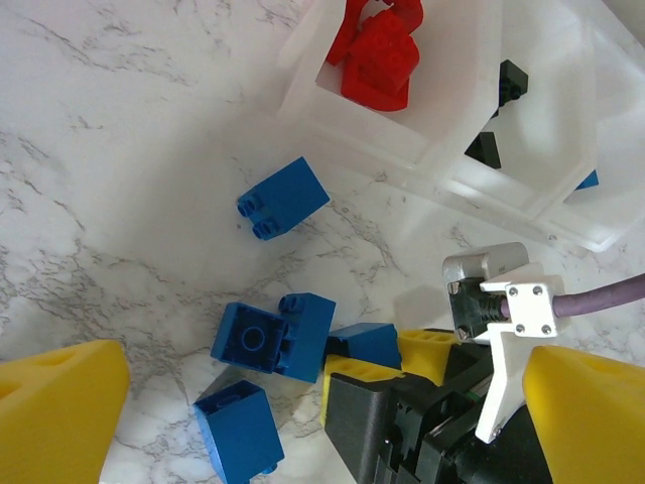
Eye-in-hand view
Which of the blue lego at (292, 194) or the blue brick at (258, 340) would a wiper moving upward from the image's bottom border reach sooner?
the blue brick
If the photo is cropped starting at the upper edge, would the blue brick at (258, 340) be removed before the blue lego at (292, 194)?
no
